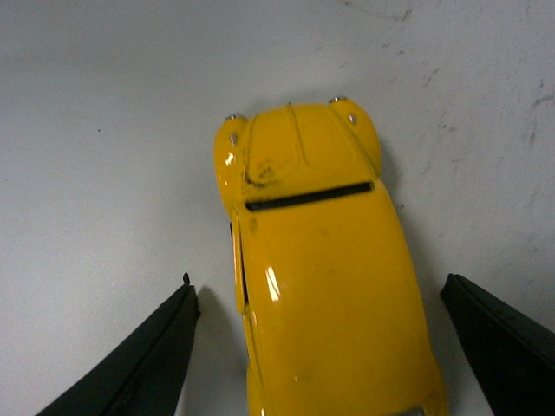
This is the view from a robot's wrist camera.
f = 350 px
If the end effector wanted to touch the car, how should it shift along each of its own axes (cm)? right by 0.2 cm, up by 1.7 cm, back by 1.5 cm
